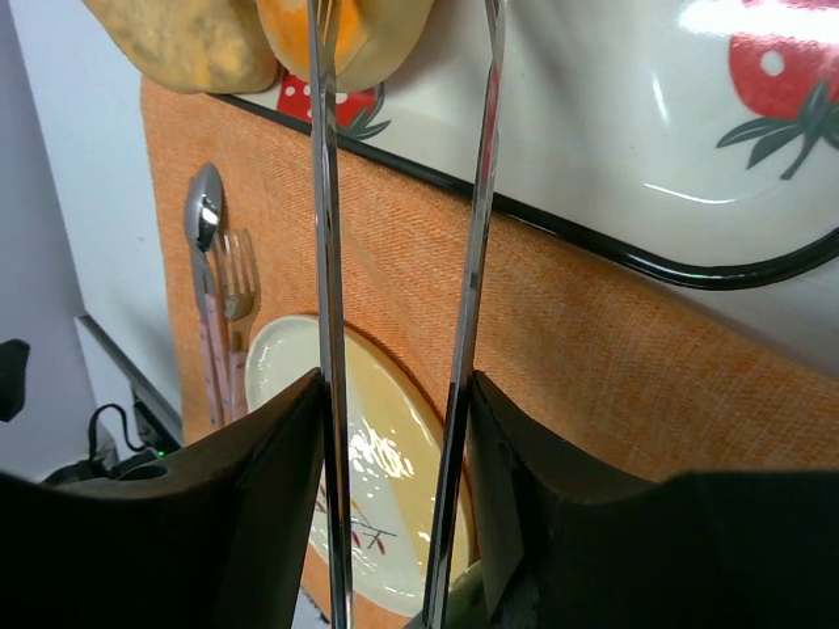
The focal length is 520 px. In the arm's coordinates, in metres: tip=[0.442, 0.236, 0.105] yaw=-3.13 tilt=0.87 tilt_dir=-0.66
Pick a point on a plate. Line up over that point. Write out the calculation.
Plate: at (395, 426)
Spot straight below the gripper: (523, 318)
Gap right in the picture ≈ -0.080 m
Gap up in the picture ≈ -0.089 m
Picture right, in the arm's axes = (cos(yaw), sin(yaw)) = (cos(-3.13), sin(-3.13)) = (-1.000, -0.012)
Picture up, in the arm's axes = (-sin(yaw), cos(yaw)) = (0.012, -1.000)
Move = gap right * picture right + gap up * picture up = -0.080 * (-1.000, -0.012) + (-0.089) * (0.012, -1.000) = (0.079, 0.090) m
New position = tip + move = (0.442, 0.236) + (0.079, 0.090) = (0.521, 0.326) m
Distance to move = sqrt(0.079^2 + 0.090^2) = 0.120 m
Already lined up (within 0.02 m)? 0.120 >= 0.02, so no
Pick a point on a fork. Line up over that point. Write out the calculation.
Fork: at (237, 261)
Spot straight below the gripper: (523, 318)
Gap right in the picture ≈ -0.232 m
Gap up in the picture ≈ -0.024 m, ignoring height (the point only appears above the landing spot because of the viewpoint)
Picture right, in the arm's axes = (cos(yaw), sin(yaw)) = (cos(-3.13), sin(-3.13)) = (-1.000, -0.012)
Picture up, in the arm's axes = (-sin(yaw), cos(yaw)) = (0.012, -1.000)
Move = gap right * picture right + gap up * picture up = -0.232 * (-1.000, -0.012) + (-0.024) * (0.012, -1.000) = (0.232, 0.027) m
New position = tip + move = (0.442, 0.236) + (0.232, 0.027) = (0.674, 0.263) m
Distance to move = sqrt(0.232^2 + 0.027^2) = 0.234 m
Already lined up (within 0.02 m)? 0.234 >= 0.02, so no
